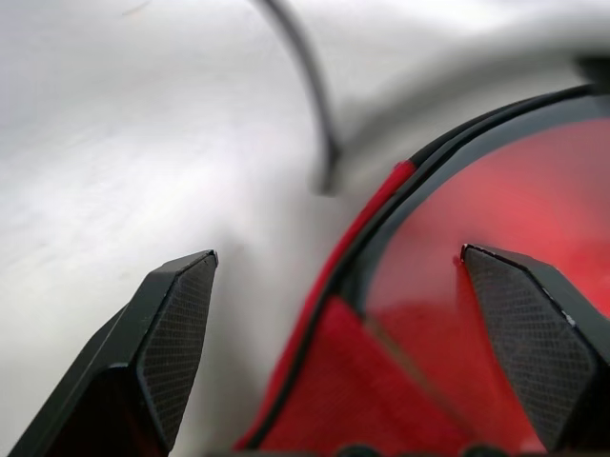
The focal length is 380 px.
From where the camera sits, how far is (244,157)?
12.8cm

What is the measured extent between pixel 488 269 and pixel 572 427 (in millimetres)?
35

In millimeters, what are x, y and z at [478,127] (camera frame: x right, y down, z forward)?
(51, -28, 104)

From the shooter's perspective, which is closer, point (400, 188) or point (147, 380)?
point (147, 380)

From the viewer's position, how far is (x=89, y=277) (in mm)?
111

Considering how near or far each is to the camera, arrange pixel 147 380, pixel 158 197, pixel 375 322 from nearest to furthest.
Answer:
pixel 147 380
pixel 375 322
pixel 158 197

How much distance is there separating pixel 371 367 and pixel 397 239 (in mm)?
33

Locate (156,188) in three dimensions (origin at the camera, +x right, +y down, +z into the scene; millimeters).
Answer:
(-47, -13, 125)

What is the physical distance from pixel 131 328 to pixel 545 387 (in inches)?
2.99

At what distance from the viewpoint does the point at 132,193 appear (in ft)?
0.405

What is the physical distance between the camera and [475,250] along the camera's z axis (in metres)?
0.093

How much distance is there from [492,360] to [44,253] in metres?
0.129

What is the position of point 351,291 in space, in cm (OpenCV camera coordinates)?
(1.3, 1.6, 9.1)

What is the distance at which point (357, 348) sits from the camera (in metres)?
0.086

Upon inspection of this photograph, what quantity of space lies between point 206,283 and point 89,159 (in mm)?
71

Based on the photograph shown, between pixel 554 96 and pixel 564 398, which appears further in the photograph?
pixel 554 96

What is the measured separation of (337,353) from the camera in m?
0.086

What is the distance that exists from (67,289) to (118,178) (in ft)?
0.129

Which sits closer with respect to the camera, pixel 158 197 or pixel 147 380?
pixel 147 380

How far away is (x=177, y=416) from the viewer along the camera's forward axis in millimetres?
74

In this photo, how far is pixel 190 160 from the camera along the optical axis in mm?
129

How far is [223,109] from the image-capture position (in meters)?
0.135

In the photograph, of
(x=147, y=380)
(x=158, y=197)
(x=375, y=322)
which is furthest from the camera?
(x=158, y=197)
